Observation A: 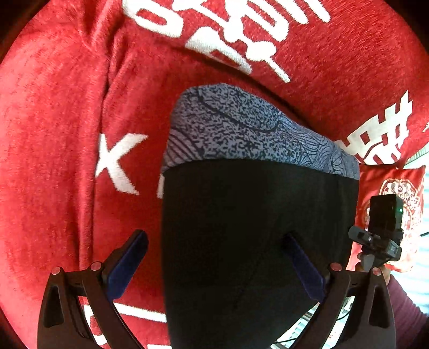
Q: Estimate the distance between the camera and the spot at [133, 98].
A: Estimated at 12.4 centimetres.
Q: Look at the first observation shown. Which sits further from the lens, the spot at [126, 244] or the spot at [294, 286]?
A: My answer is the spot at [294, 286].
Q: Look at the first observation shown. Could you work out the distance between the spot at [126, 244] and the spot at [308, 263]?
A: Just about 10.5 centimetres.
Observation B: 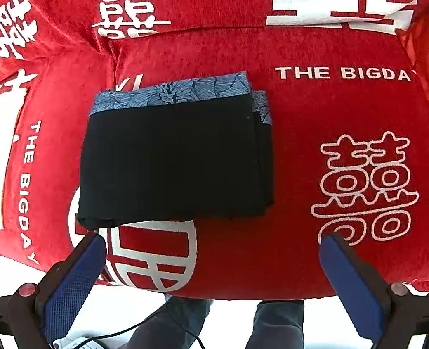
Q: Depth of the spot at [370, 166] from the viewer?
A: That's 34.6 centimetres.
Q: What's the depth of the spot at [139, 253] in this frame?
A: About 39.2 centimetres.
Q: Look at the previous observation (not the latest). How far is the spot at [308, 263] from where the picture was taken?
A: Close to 7.1 centimetres.
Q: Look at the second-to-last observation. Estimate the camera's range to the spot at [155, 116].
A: Close to 13.0 centimetres.
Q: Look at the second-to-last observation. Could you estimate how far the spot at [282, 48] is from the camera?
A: Maybe 10.0 centimetres.
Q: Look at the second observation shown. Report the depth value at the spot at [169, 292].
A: Approximately 40.4 centimetres.
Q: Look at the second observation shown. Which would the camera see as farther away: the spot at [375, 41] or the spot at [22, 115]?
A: the spot at [22, 115]
